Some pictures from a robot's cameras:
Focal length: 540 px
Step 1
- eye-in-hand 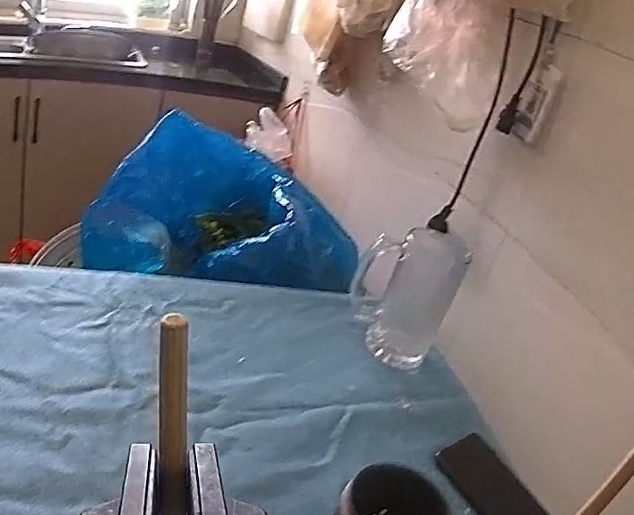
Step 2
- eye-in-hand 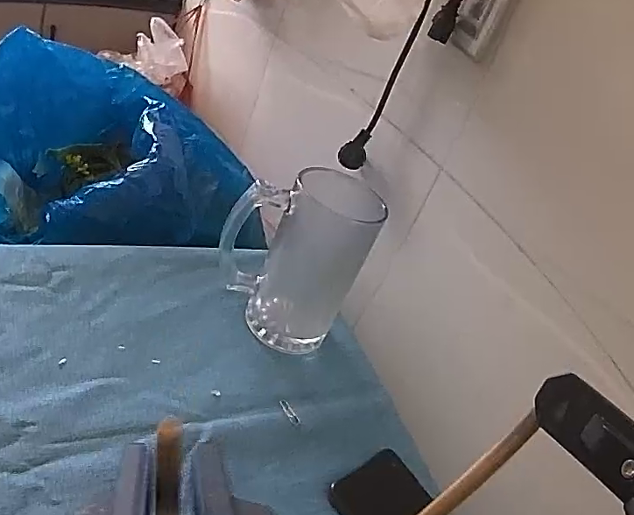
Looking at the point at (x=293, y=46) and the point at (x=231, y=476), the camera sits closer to the point at (x=231, y=476).
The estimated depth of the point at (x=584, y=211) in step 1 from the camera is sixty-three centimetres.
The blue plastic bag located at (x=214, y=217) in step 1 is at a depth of ninety-three centimetres.
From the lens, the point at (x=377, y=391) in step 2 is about forty-nine centimetres away.
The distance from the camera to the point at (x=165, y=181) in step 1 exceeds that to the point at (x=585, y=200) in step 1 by twenty centimetres.
